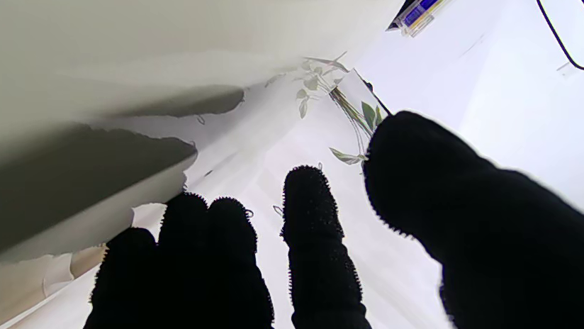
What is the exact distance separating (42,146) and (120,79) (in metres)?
0.023

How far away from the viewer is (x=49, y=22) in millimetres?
62

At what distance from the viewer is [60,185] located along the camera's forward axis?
0.090 metres

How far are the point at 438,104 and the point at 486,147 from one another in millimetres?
219

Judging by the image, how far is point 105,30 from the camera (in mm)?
73

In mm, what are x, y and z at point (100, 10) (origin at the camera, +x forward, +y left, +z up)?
(69, 36, 29)

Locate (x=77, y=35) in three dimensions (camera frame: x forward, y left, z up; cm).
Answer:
(6.8, 4.0, 2.4)

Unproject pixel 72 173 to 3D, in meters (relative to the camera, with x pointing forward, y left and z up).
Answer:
(0.090, 0.055, -0.002)

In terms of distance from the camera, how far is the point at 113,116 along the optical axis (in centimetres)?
9.0

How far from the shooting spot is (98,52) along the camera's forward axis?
74mm

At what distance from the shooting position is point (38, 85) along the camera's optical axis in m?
0.067

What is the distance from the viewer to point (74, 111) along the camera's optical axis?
3.08 inches

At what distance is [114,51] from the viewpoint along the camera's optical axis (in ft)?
0.256

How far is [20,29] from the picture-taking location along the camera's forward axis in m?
0.059

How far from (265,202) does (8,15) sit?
67.1 centimetres
